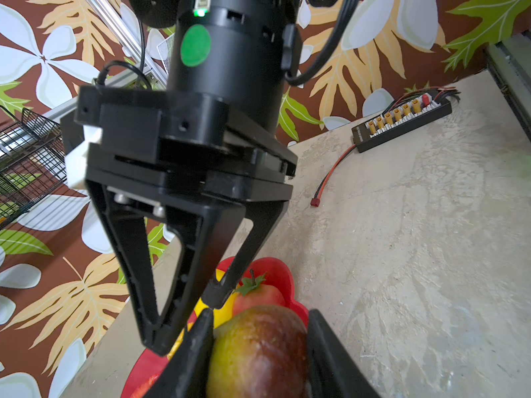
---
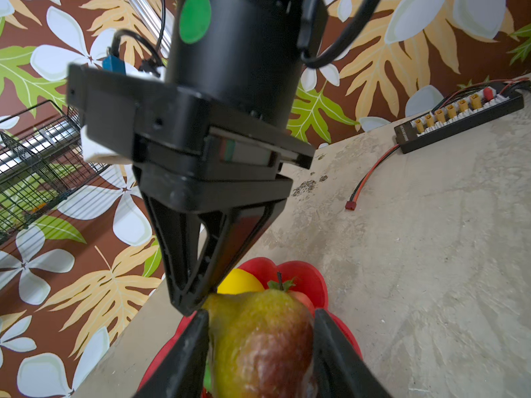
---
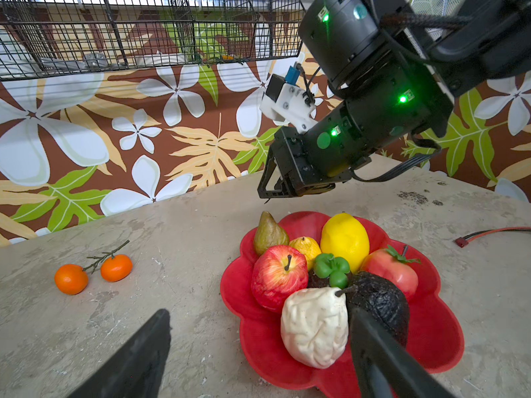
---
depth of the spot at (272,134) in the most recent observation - 0.69 metres
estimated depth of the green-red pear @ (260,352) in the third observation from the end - 0.07 metres
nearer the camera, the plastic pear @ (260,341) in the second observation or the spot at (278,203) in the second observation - the plastic pear @ (260,341) in the second observation
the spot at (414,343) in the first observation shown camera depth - 0.19 metres
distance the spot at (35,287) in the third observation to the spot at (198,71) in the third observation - 0.50 metres
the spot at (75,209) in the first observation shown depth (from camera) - 0.52 metres
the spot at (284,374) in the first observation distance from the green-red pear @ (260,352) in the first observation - 0.01 metres
